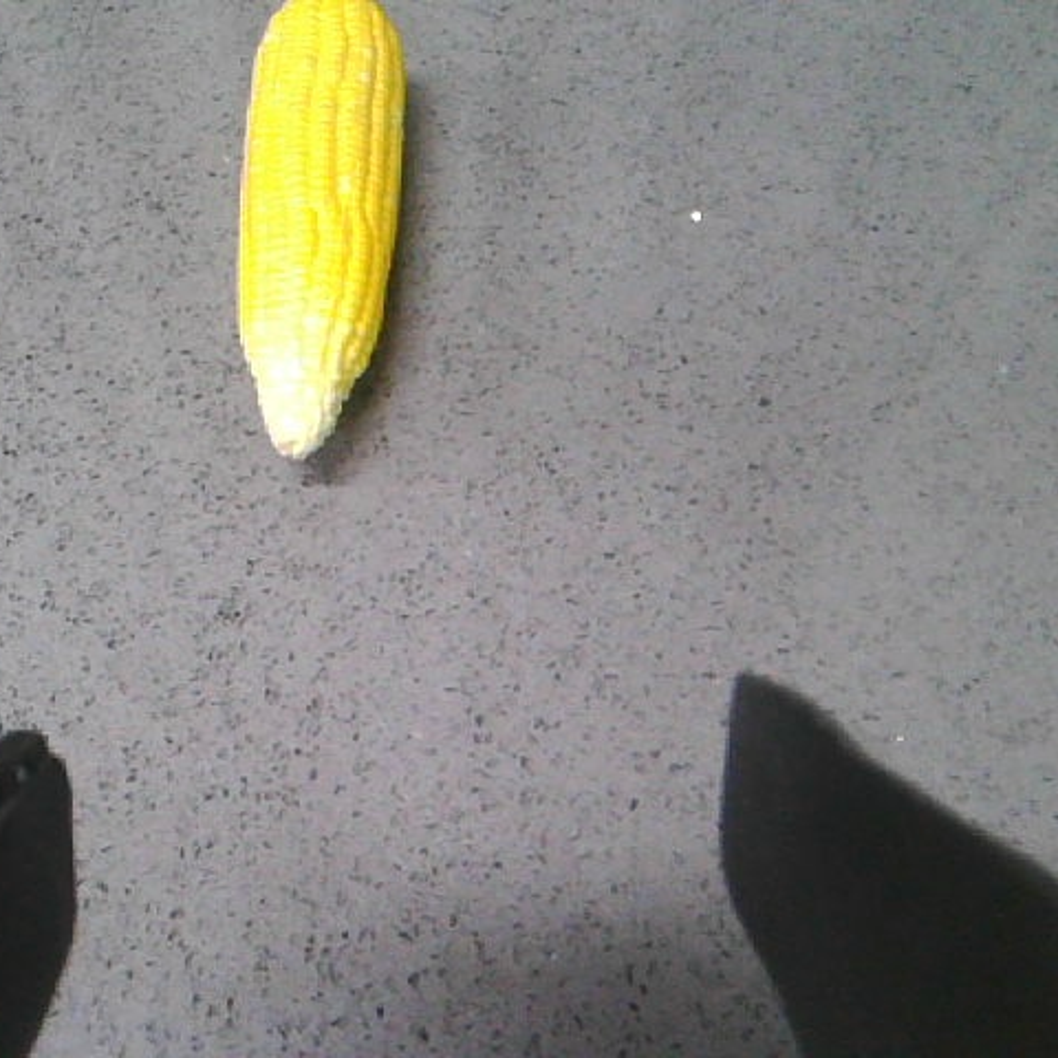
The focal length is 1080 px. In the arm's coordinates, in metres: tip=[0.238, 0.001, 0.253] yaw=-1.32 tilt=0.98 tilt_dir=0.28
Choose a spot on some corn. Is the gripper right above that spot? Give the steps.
Corn: at (318, 208)
Going straight down, the gripper lands at: (446, 1045)
Offset right in the picture ≈ -0.028 m
Offset up in the picture ≈ 0.210 m
Picture right, in the arm's axes = (cos(yaw), sin(yaw)) = (cos(-1.32), sin(-1.32)) = (0.248, -0.969)
Picture up, in the arm's axes = (-sin(yaw), cos(yaw)) = (0.969, 0.248)
Move = offset right × picture right + offset up × picture up = -0.028 × (0.248, -0.969) + 0.210 × (0.969, 0.248) = (0.197, 0.079) m
Goal = tip + move = (0.238, 0.001) + (0.197, 0.079) = (0.435, 0.080) m
Distance to move = √(0.197² + 0.079²) = 0.212 m
Lined up (within 0.02 m)? 0.212 ≥ 0.02, so no
